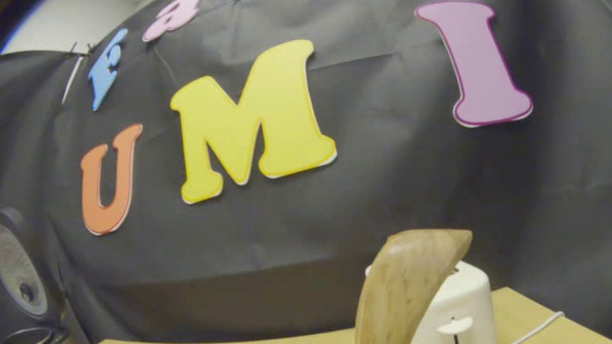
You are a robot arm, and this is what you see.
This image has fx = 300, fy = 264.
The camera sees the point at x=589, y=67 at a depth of 14.6 in.
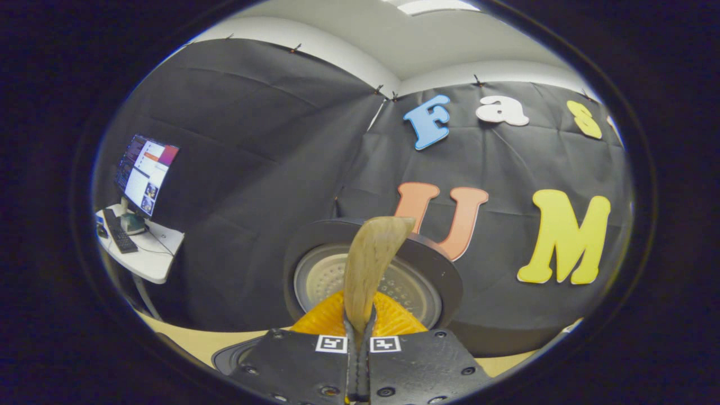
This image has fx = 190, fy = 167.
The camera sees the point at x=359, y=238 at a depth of 3.6 in.
